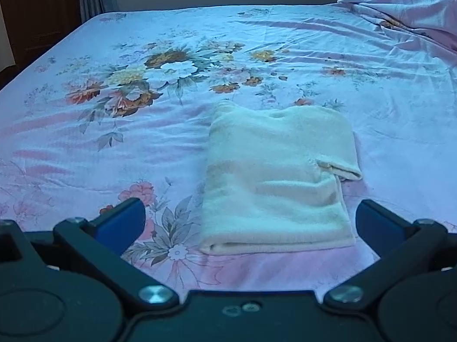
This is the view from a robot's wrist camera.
If someone dragged the bunched pink cover at <455, 17> to the small cream garment at <278, 173>, would that drag bring the object closer to the camera or farther from it?
closer
If the robot picked up the bunched pink cover at <455, 17>, which horizontal direction would it need to carry it to reach the small cream garment at <278, 173>?
left
Is the small cream garment at <278, 173> too broad to fit between fingers with a 32 centimetres opening?
No.
To reach the small cream garment at <278, 173> in this image, which way should the bunched pink cover at <455, 17> go vertically?
down
